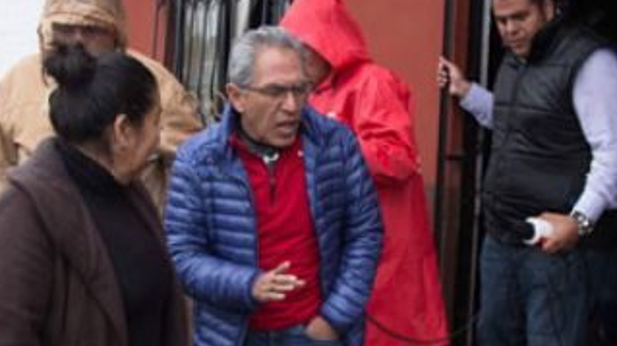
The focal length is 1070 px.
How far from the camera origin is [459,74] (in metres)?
4.46

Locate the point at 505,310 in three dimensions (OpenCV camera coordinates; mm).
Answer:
(765, 533, 4138)

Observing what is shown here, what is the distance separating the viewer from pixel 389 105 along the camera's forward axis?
3807 millimetres

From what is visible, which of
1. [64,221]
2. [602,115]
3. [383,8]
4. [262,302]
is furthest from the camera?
[383,8]

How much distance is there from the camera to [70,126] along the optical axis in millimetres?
2385

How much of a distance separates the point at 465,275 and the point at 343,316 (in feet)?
6.23

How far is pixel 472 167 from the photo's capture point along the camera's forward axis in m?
4.78

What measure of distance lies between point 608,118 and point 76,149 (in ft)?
6.84

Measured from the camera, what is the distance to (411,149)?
3813 mm

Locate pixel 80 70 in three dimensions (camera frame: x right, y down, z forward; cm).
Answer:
(-51, -23, 240)

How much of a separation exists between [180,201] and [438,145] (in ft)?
6.64

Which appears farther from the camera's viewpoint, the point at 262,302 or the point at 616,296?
the point at 616,296

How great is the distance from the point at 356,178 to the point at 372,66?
0.87m

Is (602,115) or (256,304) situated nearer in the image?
(256,304)

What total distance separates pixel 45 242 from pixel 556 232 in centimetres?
195

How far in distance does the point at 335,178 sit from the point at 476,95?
153cm

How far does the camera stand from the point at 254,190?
3.00 meters

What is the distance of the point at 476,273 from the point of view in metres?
4.83

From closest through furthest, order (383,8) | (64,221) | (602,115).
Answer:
(64,221) < (602,115) < (383,8)

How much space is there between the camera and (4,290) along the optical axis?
7.21 ft

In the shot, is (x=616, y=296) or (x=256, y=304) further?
(x=616, y=296)

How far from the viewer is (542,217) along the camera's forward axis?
372 cm

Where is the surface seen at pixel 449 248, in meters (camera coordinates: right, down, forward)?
(0.63, 0.34, 4.81)
